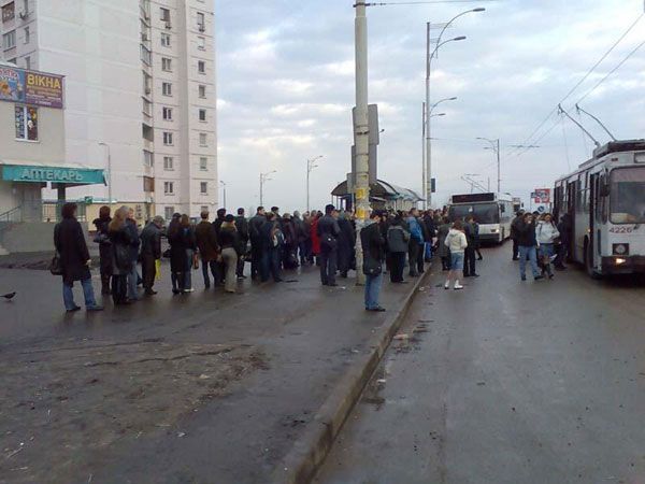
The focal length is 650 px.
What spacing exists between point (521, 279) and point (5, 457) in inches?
552

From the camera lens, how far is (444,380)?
686 cm

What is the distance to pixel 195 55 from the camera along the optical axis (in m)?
69.4

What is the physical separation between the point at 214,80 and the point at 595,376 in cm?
6975

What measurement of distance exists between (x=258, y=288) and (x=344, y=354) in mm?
6623

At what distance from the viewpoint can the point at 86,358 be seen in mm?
7109

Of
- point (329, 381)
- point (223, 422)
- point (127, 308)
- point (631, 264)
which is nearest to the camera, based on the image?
point (223, 422)

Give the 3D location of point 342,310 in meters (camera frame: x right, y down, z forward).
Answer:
(0.33, 1.14, 10.85)

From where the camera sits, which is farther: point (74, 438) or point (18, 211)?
point (18, 211)

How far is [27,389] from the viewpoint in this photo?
5.88 meters

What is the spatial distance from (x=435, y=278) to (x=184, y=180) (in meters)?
54.4

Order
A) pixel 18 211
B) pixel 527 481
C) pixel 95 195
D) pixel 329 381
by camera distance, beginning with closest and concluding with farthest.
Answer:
pixel 527 481 → pixel 329 381 → pixel 18 211 → pixel 95 195

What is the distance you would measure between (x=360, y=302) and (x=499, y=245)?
74.0 ft

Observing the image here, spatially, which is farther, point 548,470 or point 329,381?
point 329,381

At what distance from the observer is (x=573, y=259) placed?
19.5m

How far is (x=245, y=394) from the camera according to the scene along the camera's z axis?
19.1 ft

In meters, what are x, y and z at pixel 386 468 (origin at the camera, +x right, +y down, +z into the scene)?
(0.44, 1.57, 4.50)

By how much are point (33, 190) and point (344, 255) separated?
1770 cm

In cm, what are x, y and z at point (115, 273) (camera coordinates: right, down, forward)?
(-354, 54, 1109)

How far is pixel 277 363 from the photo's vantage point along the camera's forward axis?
7039mm

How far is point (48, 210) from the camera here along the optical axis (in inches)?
1293

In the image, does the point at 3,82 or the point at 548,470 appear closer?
the point at 548,470

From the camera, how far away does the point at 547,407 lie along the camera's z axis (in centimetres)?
582
